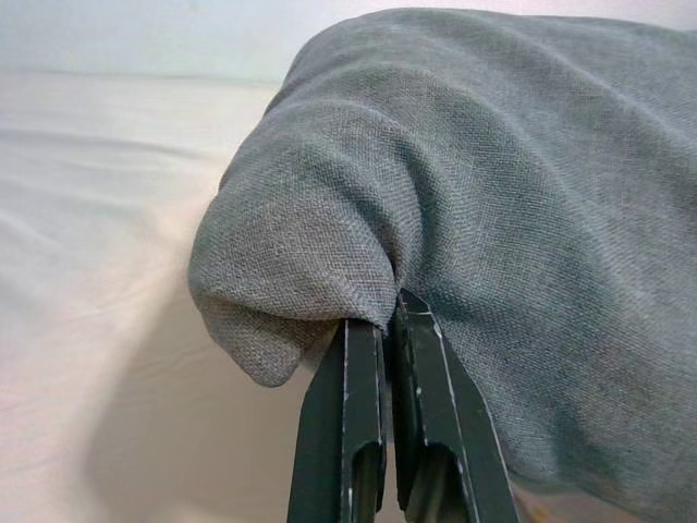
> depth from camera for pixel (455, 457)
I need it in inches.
roughly 2.5 inches
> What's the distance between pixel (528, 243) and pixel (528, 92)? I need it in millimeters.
roughly 63 millimeters
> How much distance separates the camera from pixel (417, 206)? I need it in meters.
roughly 0.107 meters
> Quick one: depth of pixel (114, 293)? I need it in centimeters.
roughly 38.2 centimeters
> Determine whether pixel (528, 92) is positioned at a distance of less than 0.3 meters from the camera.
yes
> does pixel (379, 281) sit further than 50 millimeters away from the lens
yes
